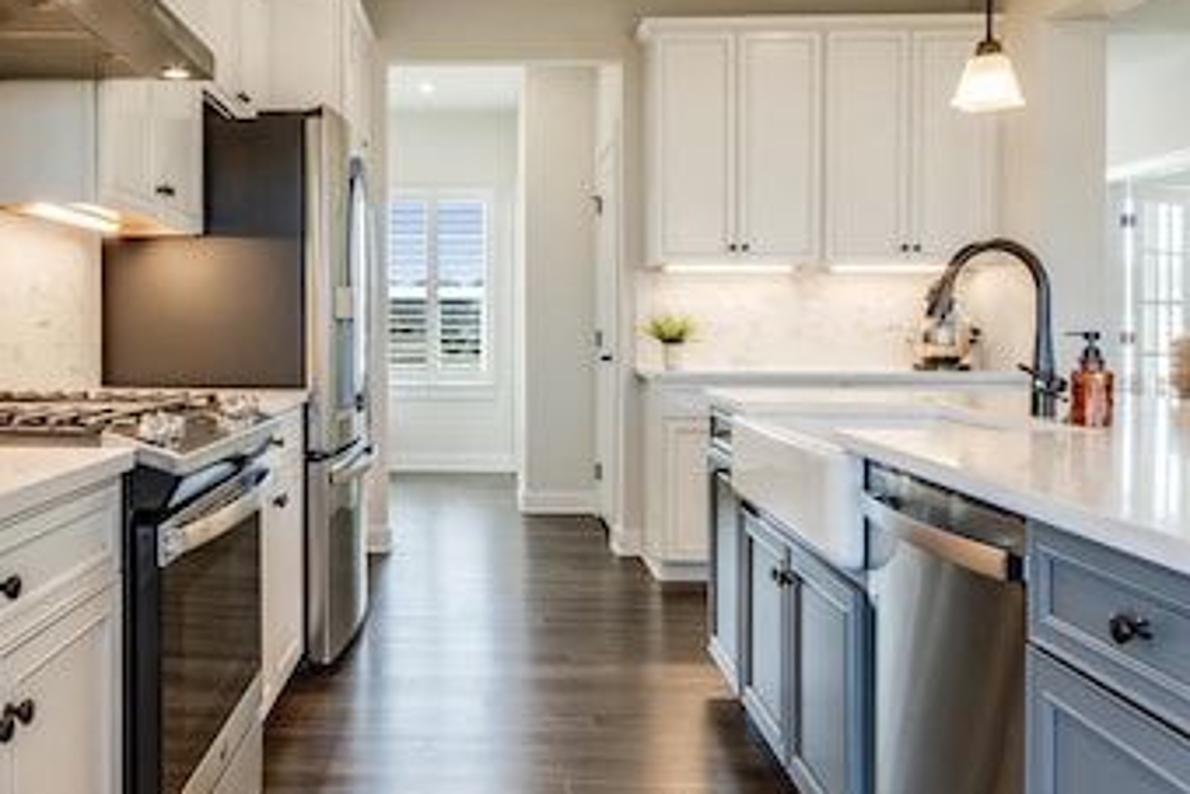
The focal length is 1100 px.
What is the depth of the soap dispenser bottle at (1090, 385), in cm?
213.5
